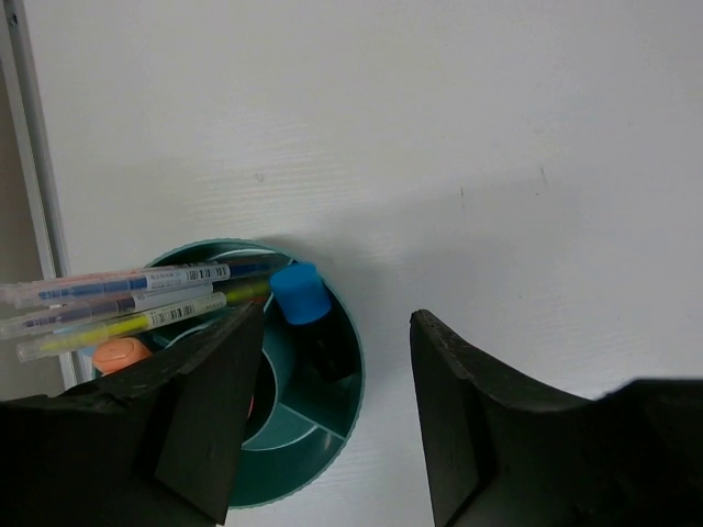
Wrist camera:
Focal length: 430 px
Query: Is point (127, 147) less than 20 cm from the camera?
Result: nope
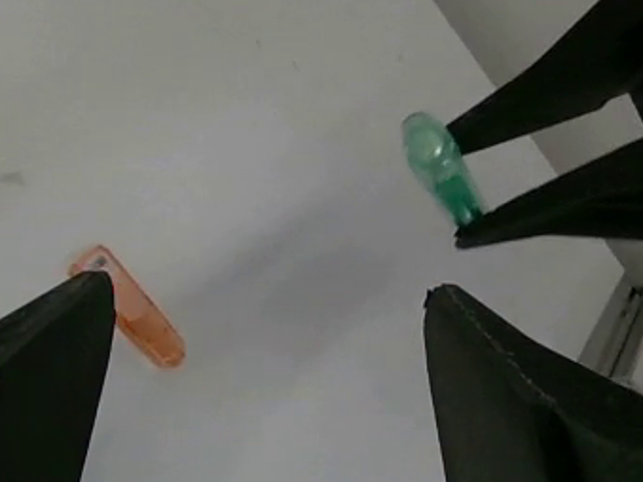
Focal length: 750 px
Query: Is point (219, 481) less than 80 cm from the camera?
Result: yep
